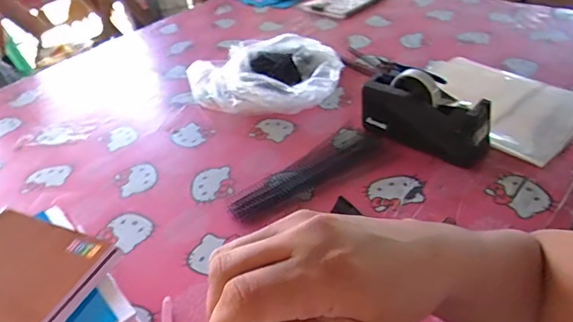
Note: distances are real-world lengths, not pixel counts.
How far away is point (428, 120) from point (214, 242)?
37.4 centimetres

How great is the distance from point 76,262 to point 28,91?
28.62 inches

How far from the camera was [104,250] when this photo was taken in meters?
0.545

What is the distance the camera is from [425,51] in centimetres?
104.4

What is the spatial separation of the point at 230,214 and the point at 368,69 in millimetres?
495

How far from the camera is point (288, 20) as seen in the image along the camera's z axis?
130.0 centimetres

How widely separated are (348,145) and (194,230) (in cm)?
29.2

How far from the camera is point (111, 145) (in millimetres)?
869

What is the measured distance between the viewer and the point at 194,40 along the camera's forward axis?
128.8 cm

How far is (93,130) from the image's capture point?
918 millimetres

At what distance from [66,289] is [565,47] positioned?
1.120 metres

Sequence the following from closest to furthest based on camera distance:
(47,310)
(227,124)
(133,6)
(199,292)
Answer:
1. (47,310)
2. (199,292)
3. (227,124)
4. (133,6)

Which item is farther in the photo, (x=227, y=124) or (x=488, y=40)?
(x=488, y=40)

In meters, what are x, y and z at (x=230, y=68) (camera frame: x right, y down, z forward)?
(-0.117, -0.191, 0.939)

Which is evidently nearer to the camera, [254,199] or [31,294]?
[31,294]

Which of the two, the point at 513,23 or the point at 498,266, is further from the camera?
the point at 513,23

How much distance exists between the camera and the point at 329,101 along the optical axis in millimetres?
905

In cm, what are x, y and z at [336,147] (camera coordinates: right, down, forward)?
(8.5, -2.3, 77.2)

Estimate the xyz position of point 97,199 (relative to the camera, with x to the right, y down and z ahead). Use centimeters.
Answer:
(-30.9, 6.2, 74.0)

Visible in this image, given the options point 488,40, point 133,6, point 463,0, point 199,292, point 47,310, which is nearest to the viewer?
point 47,310

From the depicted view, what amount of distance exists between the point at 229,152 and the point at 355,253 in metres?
0.650

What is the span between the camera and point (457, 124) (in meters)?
0.665

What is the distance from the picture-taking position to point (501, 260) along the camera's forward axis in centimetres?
32.3
